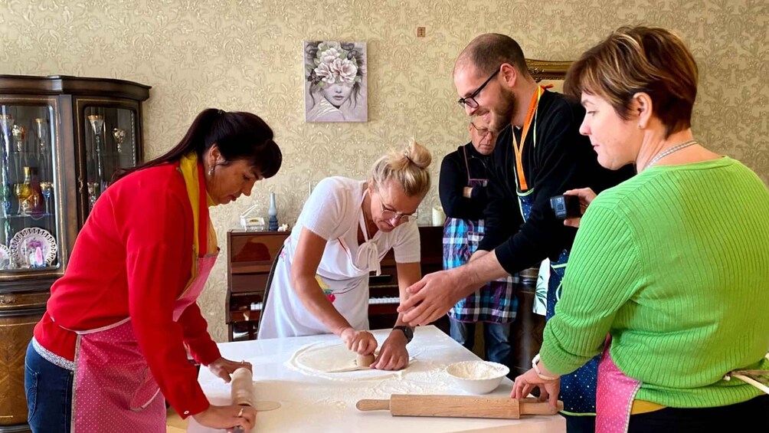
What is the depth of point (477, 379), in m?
1.56
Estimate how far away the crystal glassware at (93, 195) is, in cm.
327.7
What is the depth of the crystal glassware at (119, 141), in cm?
344.1
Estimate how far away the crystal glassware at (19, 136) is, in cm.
320.3
